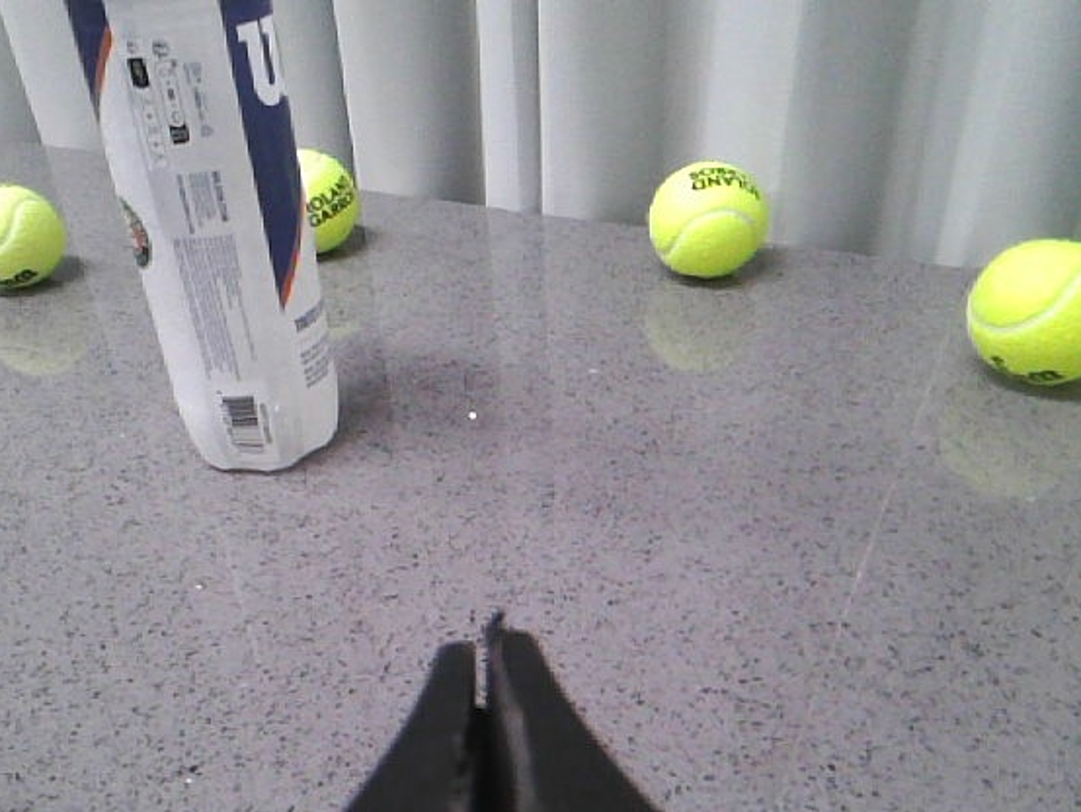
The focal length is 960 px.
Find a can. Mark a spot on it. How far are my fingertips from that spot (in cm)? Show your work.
Where the fingertips would meet: at (494, 709), depth ≈ 11.7 cm
Can: at (223, 235), depth ≈ 37.1 cm
Forward = object depth - fingertip depth = 37.1 - 11.7 = 25.4 cm
Right of the fingertips ≈ -9.8 cm
Down from the fingertips ≈ -11.3 cm
Straight-line distance = √(forward² + right² + down²) = √(25.4² + (-9.8)² + (-11.3)²) = 29.5 cm
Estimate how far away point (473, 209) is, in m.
0.716
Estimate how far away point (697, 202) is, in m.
0.554
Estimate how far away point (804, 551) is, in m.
0.376
